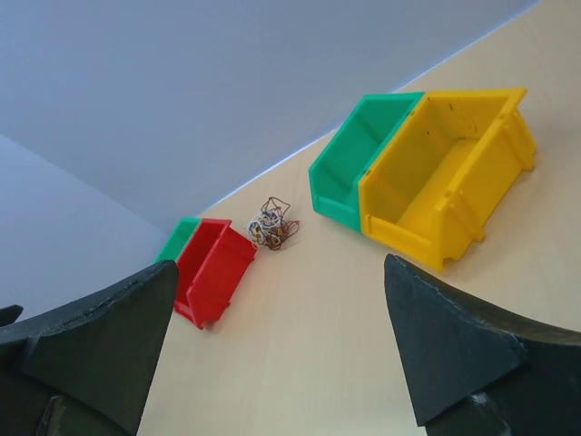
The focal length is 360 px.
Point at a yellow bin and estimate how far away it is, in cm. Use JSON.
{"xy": [434, 185], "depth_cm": 43.1}
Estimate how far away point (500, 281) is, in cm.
31.7
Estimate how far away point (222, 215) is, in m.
0.851
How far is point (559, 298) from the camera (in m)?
0.278
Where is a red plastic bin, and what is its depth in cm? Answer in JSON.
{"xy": [216, 256], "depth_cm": 59.3}
